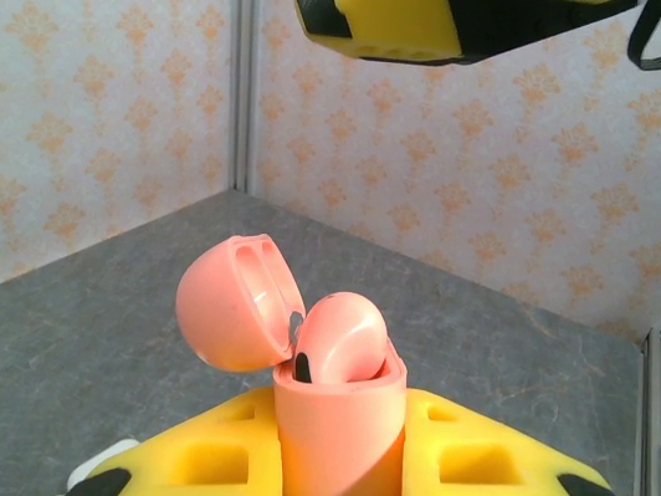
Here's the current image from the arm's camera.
Input: What's farther from the viewpoint: the salmon-pink pebble-shaped plastic charging case at pixel (339, 448) or the spot at (96, 404)?
Output: The spot at (96, 404).
Input: Of the two, the spot at (184, 458) and the spot at (346, 215), which one is farther back?
Output: The spot at (346, 215).
Input: For this photo, is the spot at (481, 392) or the spot at (145, 62) closer to the camera?
Output: The spot at (481, 392).
Input: Range to the spot at (126, 238) (cm)? A rough figure will do.
Output: 72 centimeters.
Input: How much is the distance from the salmon-pink pebble-shaped plastic charging case at pixel (339, 448) to the spot at (96, 404) (cm)? A rough figure will do.
Output: 47 centimeters.
Input: For this image, is the spot at (118, 404) less than 97 centimeters away from the camera?
Output: Yes.
Input: How far off is the spot at (481, 392) from the spot at (145, 62) (cm)? A rough figure will do.
Output: 63 centimeters.
